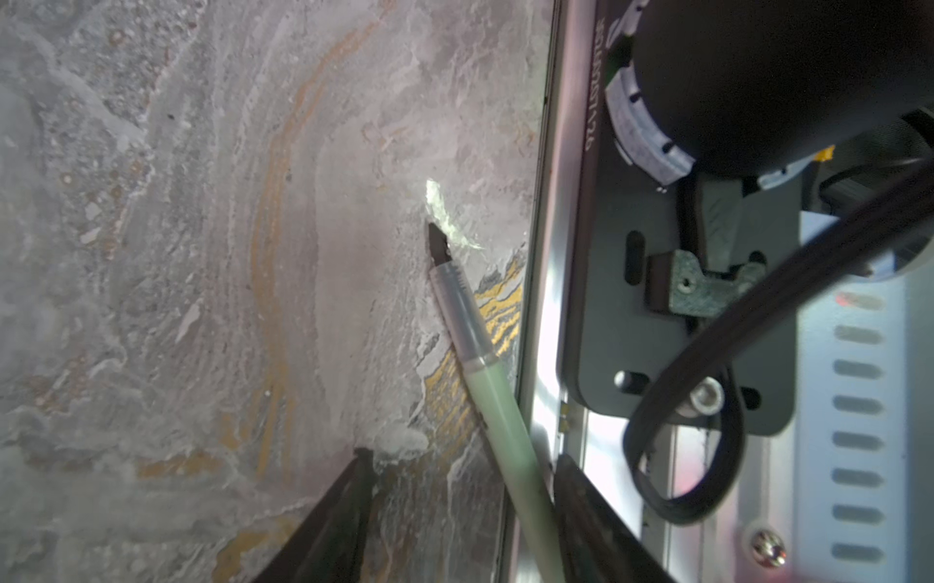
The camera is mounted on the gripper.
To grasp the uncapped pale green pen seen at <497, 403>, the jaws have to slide right.
